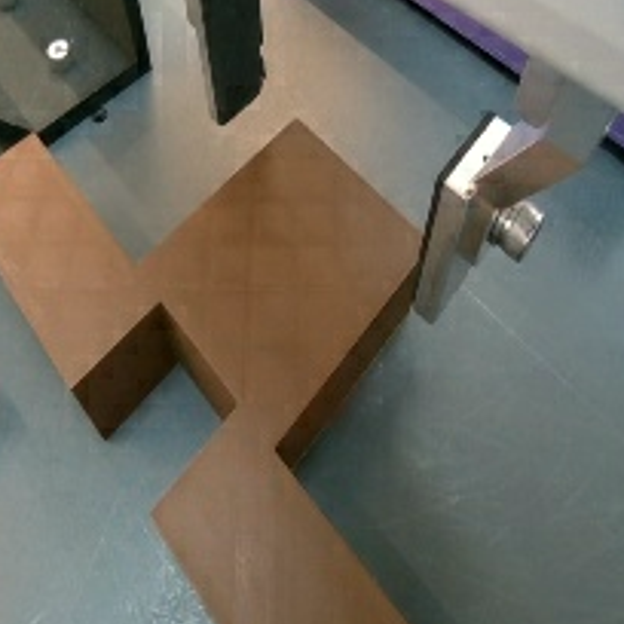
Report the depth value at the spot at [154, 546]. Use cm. 14 cm.
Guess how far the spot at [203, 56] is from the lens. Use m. 0.15 m.
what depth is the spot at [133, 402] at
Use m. 0.15 m.
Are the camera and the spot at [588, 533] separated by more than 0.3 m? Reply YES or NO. NO.
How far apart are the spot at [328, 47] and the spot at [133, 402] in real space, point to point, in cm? 16 cm.
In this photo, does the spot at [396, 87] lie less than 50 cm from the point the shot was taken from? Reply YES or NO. YES.
